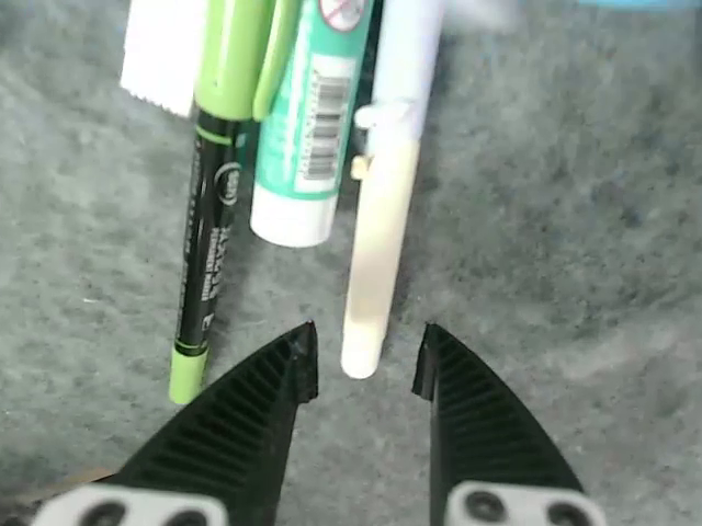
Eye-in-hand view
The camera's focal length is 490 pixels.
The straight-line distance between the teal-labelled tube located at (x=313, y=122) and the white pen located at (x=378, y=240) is 0.033 m.
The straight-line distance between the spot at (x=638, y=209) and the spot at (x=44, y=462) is 0.217 m.
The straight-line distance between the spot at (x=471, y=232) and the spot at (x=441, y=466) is 0.062 m.
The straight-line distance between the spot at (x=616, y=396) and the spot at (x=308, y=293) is 0.098 m.
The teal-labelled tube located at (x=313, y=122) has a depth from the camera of 0.098 m.
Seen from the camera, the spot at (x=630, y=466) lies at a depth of 0.165 m.
